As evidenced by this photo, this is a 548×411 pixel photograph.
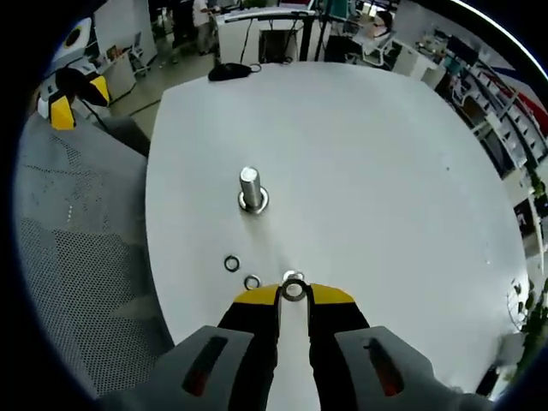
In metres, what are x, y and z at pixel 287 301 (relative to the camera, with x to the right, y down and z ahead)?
(0.002, 0.104, 0.178)

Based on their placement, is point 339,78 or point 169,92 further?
point 339,78

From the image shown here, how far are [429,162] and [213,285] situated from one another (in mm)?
450

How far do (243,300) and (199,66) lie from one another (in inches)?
128.52

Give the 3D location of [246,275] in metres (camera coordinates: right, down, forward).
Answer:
(-0.044, 0.076, 0.187)

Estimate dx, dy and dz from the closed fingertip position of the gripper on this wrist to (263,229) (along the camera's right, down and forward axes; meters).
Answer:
(-0.038, -0.029, 0.084)

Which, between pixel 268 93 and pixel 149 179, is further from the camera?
pixel 268 93

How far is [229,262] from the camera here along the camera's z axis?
19.1cm

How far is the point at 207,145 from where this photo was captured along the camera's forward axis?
0.855 ft

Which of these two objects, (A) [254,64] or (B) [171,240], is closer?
(B) [171,240]

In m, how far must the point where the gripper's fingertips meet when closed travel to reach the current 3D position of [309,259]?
0.074

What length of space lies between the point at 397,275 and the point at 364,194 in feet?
0.405

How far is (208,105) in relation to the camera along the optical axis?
0.309 m

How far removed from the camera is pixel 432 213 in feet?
0.788

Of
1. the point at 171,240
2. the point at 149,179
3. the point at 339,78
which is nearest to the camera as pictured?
the point at 171,240

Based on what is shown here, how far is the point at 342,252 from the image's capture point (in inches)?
8.10

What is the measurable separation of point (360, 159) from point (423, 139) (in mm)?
240

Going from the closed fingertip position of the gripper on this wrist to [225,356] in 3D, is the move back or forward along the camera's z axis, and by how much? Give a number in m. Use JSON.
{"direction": "back", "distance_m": 0.085}

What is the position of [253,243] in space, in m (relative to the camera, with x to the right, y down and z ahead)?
(-0.037, 0.043, 0.203)

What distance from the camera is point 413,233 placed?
22.2cm

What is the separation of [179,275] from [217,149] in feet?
0.623

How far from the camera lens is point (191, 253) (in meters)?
0.191

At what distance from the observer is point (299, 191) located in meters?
0.236

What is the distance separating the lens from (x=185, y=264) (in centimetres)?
18.5

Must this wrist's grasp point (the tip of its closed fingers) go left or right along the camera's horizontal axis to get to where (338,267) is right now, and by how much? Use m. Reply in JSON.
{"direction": "right", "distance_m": 0.051}

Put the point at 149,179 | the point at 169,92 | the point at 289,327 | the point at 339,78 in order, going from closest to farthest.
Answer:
the point at 289,327 < the point at 149,179 < the point at 169,92 < the point at 339,78

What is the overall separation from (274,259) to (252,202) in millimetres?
68
